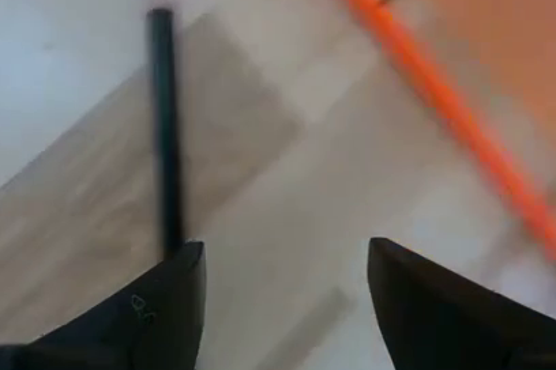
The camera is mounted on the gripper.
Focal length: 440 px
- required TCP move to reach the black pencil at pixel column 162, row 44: 0.03 metres left, 0.05 metres up, 0.03 metres forward
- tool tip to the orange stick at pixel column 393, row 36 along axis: 0.05 metres
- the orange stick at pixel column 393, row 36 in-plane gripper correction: 0.04 metres right, 0.05 metres up
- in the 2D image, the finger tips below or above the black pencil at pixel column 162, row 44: below
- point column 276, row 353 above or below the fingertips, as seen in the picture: below
